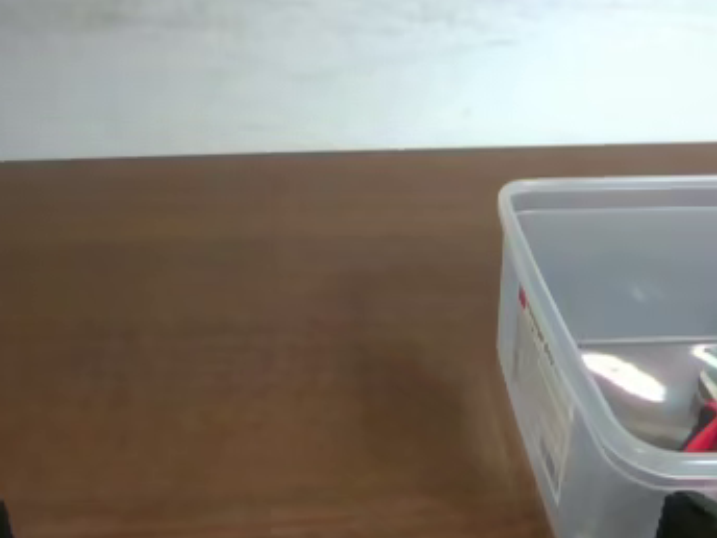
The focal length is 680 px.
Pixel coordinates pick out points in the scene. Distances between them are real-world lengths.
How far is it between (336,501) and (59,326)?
212 millimetres

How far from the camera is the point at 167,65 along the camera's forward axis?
22.61 inches

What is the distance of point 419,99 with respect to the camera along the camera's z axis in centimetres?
60.4

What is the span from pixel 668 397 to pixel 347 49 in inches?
14.84

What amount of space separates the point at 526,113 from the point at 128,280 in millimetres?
379

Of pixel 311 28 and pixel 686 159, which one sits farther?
pixel 686 159

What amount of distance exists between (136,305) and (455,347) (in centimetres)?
20.0

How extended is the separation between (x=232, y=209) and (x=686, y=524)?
469 millimetres

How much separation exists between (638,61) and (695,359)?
1.057 ft

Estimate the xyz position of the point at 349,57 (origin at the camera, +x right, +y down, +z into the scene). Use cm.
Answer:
(-0.8, -17.9, 58.1)

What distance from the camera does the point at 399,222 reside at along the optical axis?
0.513 m

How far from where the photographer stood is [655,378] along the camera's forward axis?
36.7cm

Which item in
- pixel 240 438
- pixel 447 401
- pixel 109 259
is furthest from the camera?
pixel 109 259

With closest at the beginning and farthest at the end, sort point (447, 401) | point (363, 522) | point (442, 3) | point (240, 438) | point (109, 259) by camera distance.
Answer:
1. point (363, 522)
2. point (240, 438)
3. point (447, 401)
4. point (109, 259)
5. point (442, 3)

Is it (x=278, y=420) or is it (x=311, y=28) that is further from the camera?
(x=311, y=28)

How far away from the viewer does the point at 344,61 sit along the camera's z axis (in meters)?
0.582

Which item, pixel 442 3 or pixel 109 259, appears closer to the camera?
pixel 109 259

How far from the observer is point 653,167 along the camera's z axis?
59.8 cm

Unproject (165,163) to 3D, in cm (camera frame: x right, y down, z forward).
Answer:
(-17.1, -9.3, 59.9)

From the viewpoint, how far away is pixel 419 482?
1.012 ft

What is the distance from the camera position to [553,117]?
0.622 metres

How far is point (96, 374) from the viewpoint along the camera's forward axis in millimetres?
368

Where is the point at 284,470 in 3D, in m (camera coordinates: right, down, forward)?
(-0.035, 0.095, 0.314)
